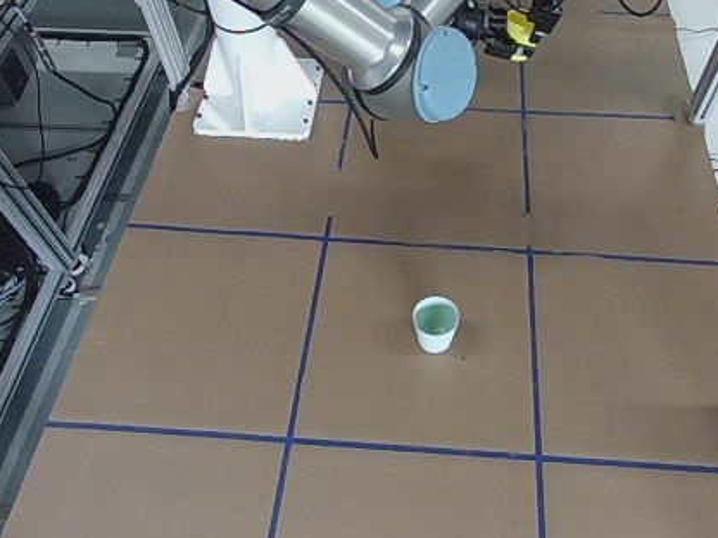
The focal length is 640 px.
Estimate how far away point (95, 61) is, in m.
2.689
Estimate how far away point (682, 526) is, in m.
0.948
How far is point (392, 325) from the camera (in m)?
1.141
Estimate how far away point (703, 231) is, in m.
1.265
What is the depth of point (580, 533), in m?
0.941
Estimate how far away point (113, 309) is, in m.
1.154
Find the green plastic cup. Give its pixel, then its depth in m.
(435, 318), 1.122 m
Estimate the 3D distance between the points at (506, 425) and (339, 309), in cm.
36.0
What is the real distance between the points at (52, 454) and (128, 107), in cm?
186.3
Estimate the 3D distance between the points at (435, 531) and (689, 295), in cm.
63.2
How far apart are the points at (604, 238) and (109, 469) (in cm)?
96.6
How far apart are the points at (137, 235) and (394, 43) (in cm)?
74.3
